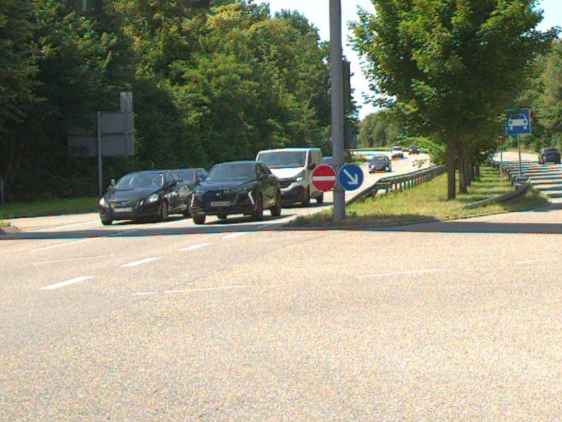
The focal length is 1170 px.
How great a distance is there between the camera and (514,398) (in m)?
7.42

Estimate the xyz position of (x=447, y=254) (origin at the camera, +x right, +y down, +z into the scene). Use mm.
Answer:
(2591, 650, 18100)

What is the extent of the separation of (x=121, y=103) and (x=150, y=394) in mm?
51138

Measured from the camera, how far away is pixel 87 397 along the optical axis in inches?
311

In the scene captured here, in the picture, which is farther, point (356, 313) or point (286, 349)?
point (356, 313)

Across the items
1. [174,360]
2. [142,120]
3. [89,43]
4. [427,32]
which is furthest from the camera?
[142,120]

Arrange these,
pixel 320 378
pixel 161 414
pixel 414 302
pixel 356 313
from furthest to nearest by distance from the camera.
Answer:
pixel 414 302 > pixel 356 313 > pixel 320 378 > pixel 161 414

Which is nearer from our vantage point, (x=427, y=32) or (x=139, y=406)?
(x=139, y=406)

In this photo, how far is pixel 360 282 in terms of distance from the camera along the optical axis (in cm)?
1442

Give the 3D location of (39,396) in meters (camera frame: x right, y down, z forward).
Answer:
(-1.59, 1.17, 8.04)

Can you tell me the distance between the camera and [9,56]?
4845cm

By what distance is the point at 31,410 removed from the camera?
749 cm

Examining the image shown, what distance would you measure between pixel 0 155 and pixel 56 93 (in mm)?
3980

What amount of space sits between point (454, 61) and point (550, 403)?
959 inches

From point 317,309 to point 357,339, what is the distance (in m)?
1.86

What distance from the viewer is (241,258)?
1810cm

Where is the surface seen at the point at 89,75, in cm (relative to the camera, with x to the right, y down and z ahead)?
(-919, -624, 5739)

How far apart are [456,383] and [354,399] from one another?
817 millimetres

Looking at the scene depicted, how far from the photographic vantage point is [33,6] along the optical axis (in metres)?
56.7

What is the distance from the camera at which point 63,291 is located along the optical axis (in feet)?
47.2

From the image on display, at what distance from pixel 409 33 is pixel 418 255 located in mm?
15718

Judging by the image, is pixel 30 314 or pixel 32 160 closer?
pixel 30 314

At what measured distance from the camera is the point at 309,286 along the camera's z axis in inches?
557
